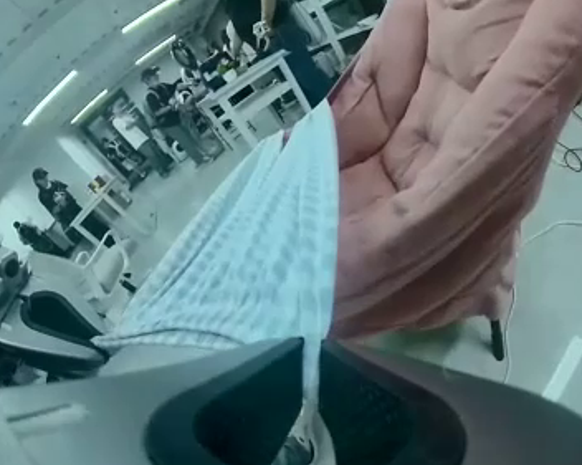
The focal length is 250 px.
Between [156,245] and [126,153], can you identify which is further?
[126,153]

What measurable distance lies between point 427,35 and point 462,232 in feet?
1.723

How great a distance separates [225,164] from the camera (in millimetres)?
3061

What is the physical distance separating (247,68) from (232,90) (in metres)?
0.233

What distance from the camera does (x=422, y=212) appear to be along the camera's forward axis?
19.9 centimetres

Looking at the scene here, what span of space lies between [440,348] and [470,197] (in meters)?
0.762

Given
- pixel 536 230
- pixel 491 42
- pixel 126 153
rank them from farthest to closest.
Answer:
pixel 126 153, pixel 536 230, pixel 491 42

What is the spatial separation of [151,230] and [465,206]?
10.988 ft

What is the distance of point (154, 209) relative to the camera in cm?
353.3

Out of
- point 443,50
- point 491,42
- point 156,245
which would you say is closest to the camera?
point 491,42

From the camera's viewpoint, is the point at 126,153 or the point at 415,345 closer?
the point at 415,345

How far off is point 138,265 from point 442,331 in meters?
2.714

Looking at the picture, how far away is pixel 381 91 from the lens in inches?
22.18

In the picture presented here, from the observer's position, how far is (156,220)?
3.072m

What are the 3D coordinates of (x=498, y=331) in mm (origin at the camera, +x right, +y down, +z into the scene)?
(552, 280, 518)

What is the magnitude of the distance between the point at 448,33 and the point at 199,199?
8.920 feet

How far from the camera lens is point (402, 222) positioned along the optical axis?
0.716 feet

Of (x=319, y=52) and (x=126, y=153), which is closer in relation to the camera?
(x=319, y=52)

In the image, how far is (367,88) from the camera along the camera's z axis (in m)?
0.580

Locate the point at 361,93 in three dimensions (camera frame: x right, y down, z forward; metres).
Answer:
(0.185, -0.375, 0.593)

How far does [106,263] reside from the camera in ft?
4.666

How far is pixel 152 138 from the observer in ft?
14.720

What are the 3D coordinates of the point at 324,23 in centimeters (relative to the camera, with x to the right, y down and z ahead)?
(33.8, -235.5, 225.4)
